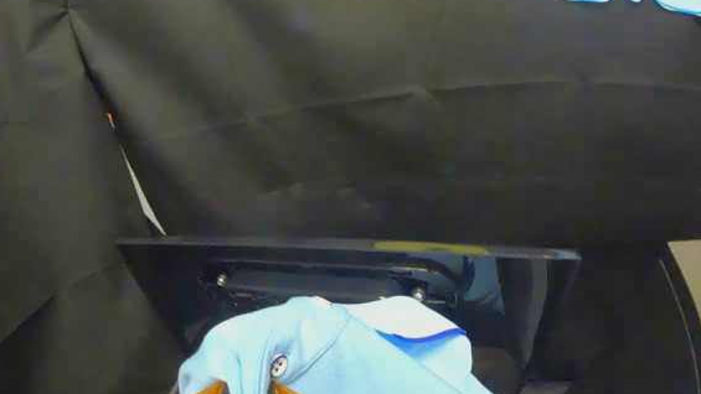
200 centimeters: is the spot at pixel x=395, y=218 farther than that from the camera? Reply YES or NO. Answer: NO
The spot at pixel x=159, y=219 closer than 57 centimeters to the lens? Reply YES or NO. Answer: NO
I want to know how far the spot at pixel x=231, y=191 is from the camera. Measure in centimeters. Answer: 77.1 centimeters
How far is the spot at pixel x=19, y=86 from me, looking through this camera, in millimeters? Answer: 494 millimeters
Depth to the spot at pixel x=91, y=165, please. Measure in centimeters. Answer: 62.8 centimeters
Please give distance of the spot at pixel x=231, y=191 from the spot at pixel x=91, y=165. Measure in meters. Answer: 0.279 meters
